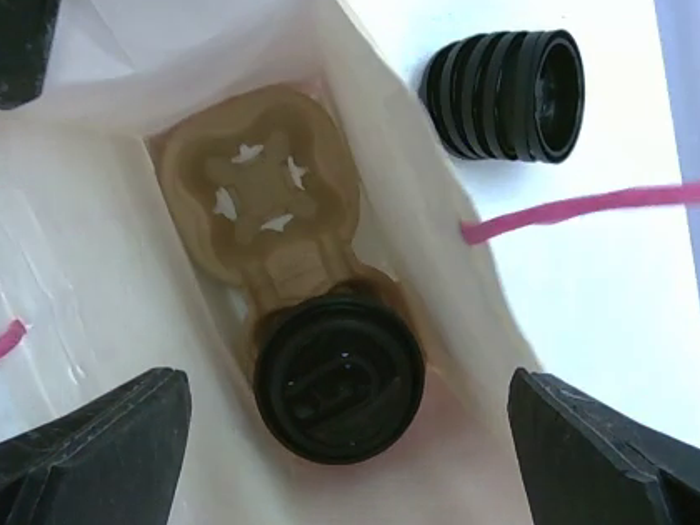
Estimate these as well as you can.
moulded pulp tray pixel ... <259, 185>
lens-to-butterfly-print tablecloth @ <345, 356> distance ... Not in frame
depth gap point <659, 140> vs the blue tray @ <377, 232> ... Not in view
